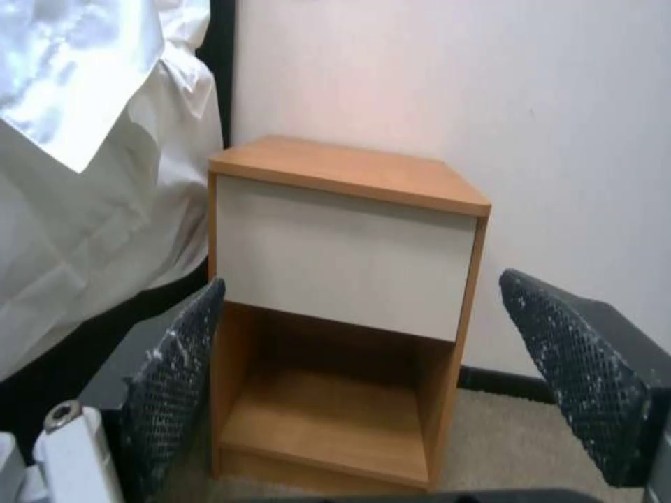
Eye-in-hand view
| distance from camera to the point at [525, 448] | 29.6 inches |
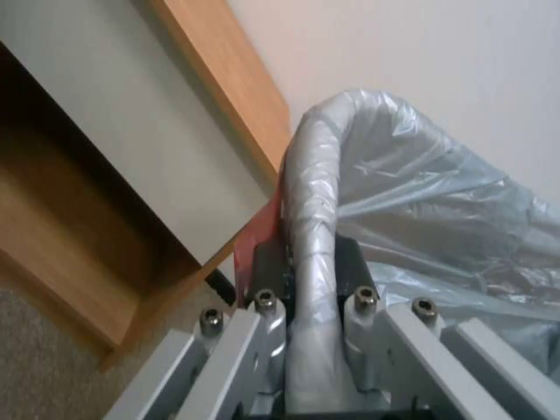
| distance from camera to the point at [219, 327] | 3.7 inches |
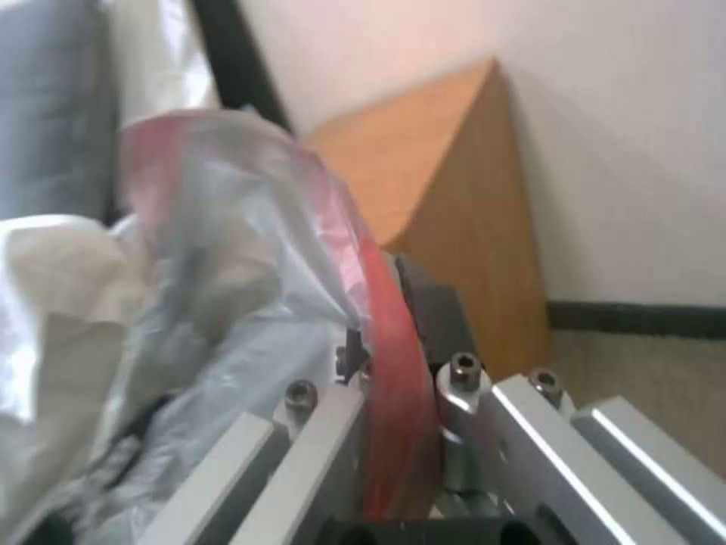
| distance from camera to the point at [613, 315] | 26.7 inches |
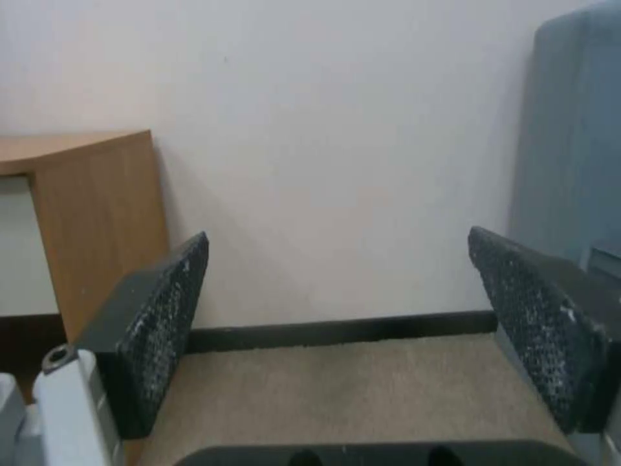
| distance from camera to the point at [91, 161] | 20.1 inches |
